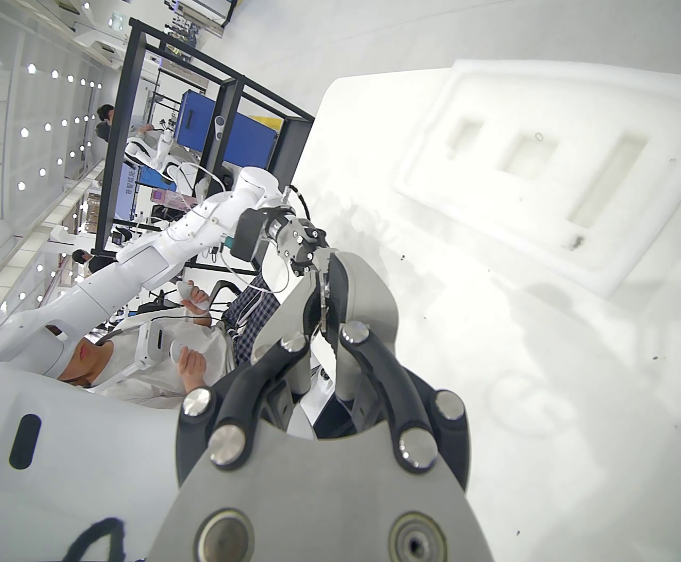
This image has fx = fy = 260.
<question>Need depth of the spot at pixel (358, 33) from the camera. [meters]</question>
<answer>In camera coordinates, the spot at pixel (358, 33) has a depth of 1.616 m.</answer>
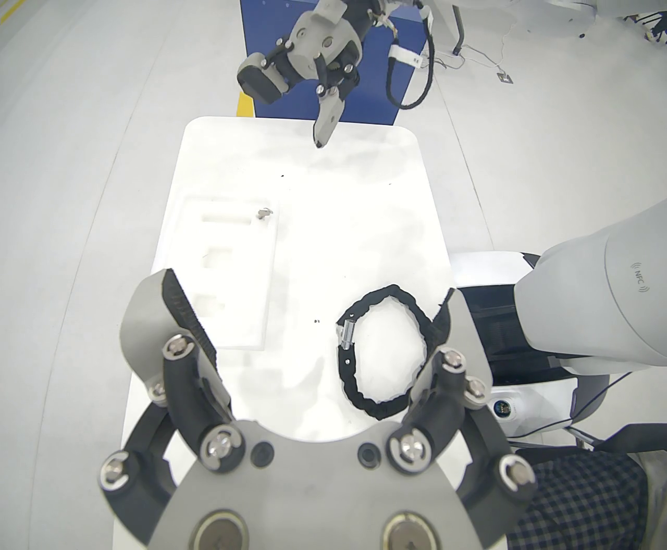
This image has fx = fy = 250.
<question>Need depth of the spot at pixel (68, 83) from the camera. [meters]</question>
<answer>In camera coordinates, the spot at pixel (68, 83) has a depth of 1.472 m.</answer>
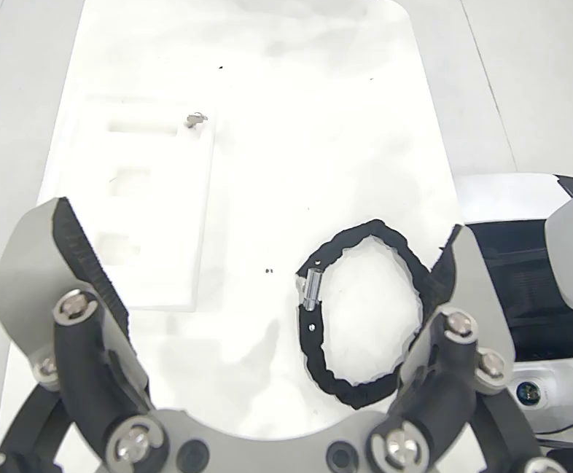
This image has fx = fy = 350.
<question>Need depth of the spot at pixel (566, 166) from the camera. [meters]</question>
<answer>In camera coordinates, the spot at pixel (566, 166) has a depth of 1.372 m.</answer>
